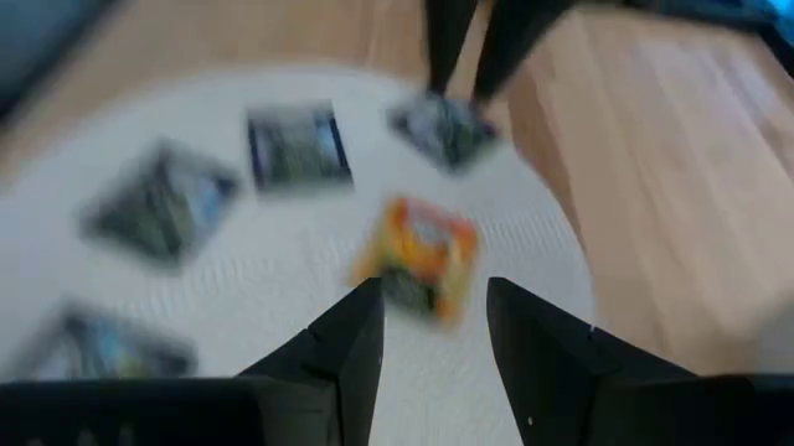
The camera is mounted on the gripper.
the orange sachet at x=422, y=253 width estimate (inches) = 3
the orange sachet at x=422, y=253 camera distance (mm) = 254
